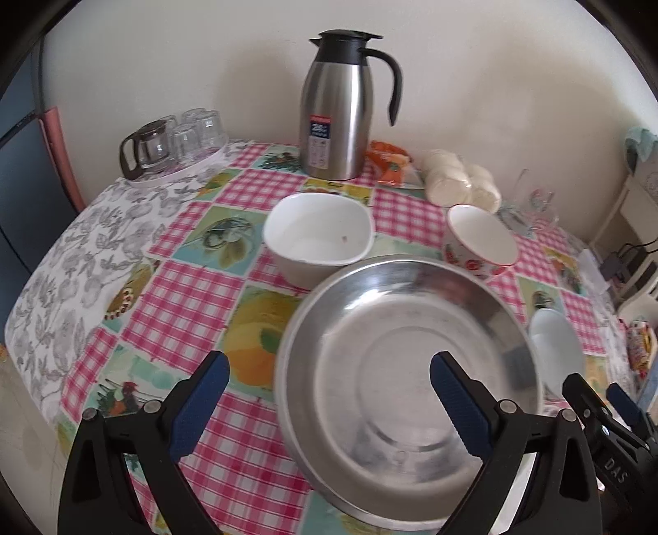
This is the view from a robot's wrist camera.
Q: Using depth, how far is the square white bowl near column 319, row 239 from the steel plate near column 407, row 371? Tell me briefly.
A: About 19.4 cm, straight-line.
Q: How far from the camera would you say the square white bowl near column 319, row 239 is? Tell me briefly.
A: Maybe 31.8 cm.
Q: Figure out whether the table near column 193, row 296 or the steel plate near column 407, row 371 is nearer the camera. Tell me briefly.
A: The steel plate is closer to the camera.
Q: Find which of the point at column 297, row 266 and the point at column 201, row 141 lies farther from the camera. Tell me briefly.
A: The more distant is the point at column 201, row 141.
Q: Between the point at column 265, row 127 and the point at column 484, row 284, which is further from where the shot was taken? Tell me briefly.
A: The point at column 265, row 127 is deeper.
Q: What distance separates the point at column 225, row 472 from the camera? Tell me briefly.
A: The point at column 225, row 472 sits about 15.2 cm away.
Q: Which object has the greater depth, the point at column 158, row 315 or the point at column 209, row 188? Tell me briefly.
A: The point at column 209, row 188, I'd say.
